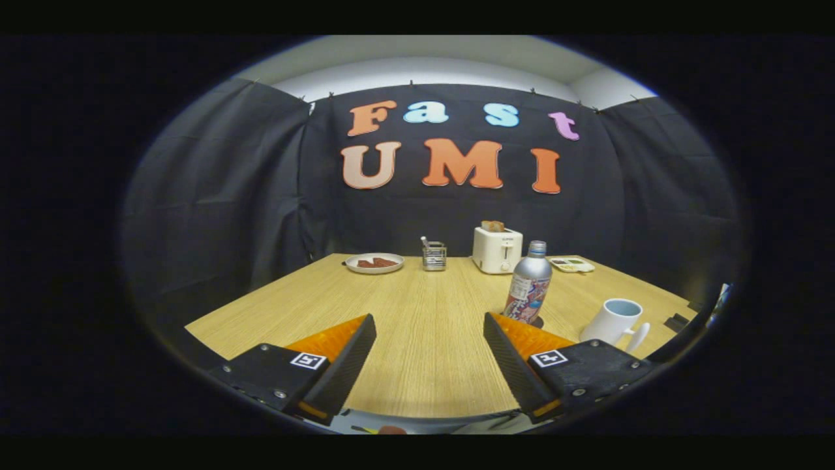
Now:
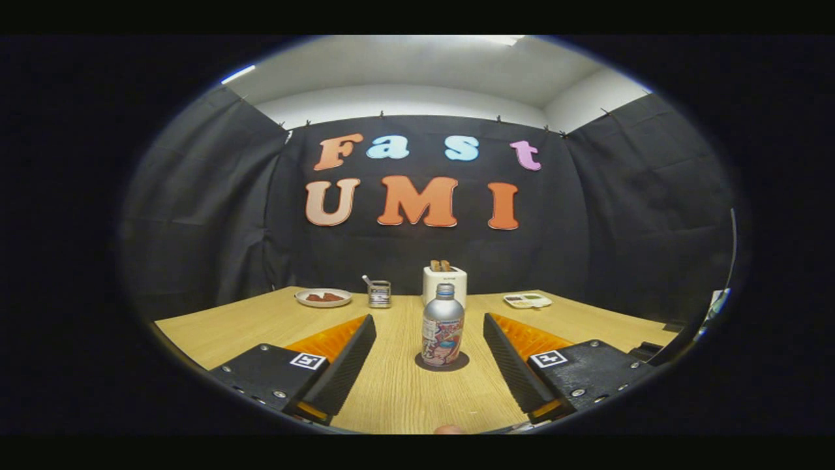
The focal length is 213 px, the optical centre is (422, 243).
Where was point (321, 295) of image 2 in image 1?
[371, 260]
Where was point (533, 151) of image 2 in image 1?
[571, 123]
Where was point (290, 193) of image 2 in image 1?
[323, 160]
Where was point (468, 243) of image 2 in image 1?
[514, 204]
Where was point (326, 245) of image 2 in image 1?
[367, 208]
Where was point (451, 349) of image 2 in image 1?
[537, 309]
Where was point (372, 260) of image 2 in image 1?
[419, 221]
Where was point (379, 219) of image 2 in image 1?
[425, 180]
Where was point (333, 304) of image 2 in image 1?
[386, 270]
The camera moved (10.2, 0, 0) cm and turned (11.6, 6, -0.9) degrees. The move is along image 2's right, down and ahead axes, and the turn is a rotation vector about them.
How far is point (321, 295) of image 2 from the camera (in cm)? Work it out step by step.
Same point in image 1: (371, 260)
Lens distortion: too large to triangulate
Depth ~ 67.5 cm
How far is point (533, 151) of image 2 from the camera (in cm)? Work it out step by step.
Same point in image 1: (571, 123)
Lens distortion: too large to triangulate
Depth ~ 86.8 cm
